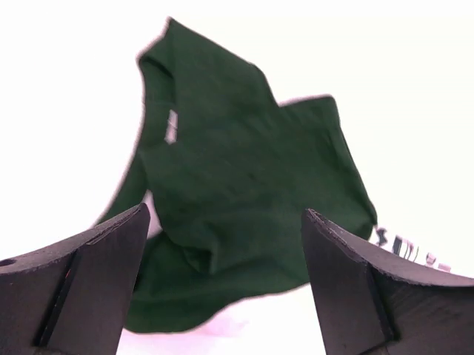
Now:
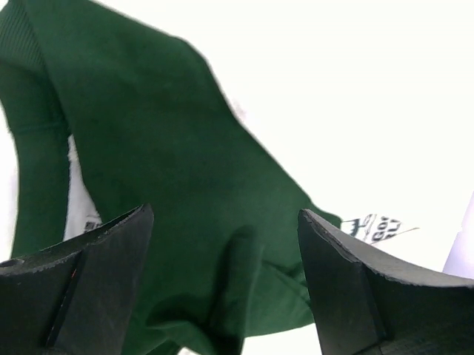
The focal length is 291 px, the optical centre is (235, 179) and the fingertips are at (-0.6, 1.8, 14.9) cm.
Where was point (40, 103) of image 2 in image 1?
[163, 88]
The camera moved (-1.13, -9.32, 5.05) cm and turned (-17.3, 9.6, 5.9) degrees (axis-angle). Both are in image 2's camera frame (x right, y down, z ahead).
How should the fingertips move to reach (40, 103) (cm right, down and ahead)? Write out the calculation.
Match in image 1: (163, 88)
Lens distortion: small
Without the rotation = (163, 88) rotated by (17.3, -9.6, -5.9) degrees = (75, -20)
Disparity in y = -20 − 103 = -123 px
Pixels from centre = -20 − 179 = -199 px
Depth = (focal length × move down − pixels from centre × move ahead) ÷ disparity = (291 × (-9.32) − (-199) × 5.05) ÷ (-123) = (-2712.12 − (-1004.95)) ÷ (-123) = -1707.17 ÷ (-123) = 13.9 cm
Right of the camera ≈ -9.5 cm
Down from the camera ≈ -3.7 cm
Offset = (right, down, depth) − fingertips = (-9.5, -3.7, 13.9) − (-0.6, 1.8, 14.9) = (-8.9, -5.5, -1.0) cm
Between the fingers? no
